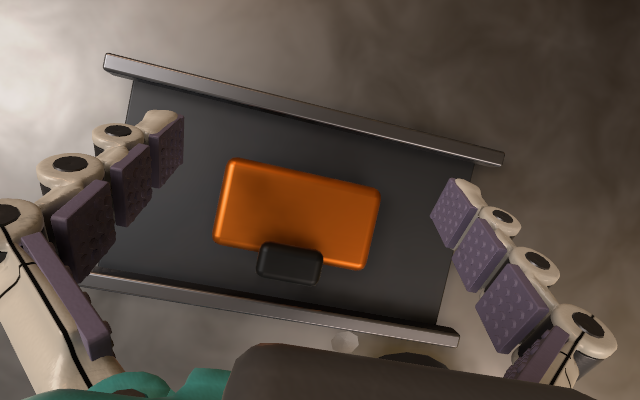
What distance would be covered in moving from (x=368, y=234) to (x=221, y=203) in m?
0.08

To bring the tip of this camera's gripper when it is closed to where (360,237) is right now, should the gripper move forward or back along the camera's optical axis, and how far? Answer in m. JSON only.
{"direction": "forward", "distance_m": 0.041}

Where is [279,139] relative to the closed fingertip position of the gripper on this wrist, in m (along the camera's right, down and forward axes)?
(-0.024, -0.024, 0.058)

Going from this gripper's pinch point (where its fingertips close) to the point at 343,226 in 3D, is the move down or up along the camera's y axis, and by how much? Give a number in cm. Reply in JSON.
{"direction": "down", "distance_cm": 2.8}

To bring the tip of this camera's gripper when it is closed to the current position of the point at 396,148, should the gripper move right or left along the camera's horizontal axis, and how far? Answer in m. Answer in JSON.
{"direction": "right", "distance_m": 0.050}

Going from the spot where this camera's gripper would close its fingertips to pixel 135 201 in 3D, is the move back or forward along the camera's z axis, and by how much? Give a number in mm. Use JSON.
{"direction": "back", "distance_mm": 40}

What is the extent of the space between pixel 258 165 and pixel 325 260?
6.5 cm

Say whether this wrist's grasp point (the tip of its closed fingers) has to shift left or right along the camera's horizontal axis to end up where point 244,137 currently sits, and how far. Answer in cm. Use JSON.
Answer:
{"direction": "left", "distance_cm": 4.5}

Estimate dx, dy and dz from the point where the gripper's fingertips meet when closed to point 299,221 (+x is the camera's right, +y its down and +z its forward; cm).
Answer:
(-1.0, 2.5, 3.6)

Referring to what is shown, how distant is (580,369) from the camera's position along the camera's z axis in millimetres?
87

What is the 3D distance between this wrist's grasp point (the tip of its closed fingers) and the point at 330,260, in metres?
0.06

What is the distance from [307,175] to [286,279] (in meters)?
0.06

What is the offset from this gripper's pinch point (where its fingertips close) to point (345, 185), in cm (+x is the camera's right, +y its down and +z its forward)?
(1.5, 0.5, 3.9)

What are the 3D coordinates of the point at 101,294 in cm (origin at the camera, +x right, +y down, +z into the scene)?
(-13.6, 5.9, 20.9)

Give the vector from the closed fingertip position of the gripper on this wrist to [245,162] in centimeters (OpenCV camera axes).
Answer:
(-3.9, -0.7, 3.2)

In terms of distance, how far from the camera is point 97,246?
92 millimetres

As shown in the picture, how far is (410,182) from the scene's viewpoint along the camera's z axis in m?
0.22

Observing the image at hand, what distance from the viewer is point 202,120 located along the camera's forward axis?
7.91 inches

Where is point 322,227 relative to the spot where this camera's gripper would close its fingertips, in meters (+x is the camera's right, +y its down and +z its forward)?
(0.002, 0.029, 0.038)

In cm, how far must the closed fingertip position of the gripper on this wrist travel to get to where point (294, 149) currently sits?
6.4
